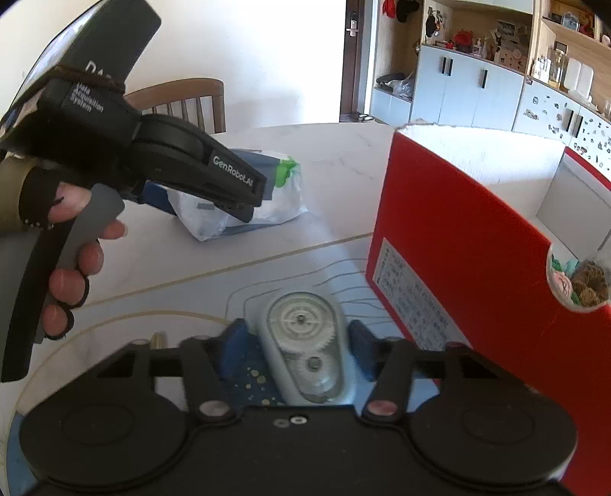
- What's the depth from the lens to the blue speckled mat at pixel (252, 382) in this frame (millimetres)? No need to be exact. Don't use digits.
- One hundred forty-one millimetres.
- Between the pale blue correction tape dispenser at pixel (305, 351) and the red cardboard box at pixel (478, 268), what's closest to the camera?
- The red cardboard box.
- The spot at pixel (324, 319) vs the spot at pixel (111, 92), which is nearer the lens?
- The spot at pixel (111, 92).
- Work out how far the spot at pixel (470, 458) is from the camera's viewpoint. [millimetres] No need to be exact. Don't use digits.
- Thirty-six millimetres.
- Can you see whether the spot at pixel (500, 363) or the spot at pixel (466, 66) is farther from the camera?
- The spot at pixel (466, 66).
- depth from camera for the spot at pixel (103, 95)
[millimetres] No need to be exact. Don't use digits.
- Seventy-three millimetres.
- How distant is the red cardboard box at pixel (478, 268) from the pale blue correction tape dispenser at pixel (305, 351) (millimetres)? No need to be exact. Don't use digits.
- Eighty-six millimetres.
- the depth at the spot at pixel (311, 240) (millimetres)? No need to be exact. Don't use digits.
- Two hundred thirty-one millimetres.
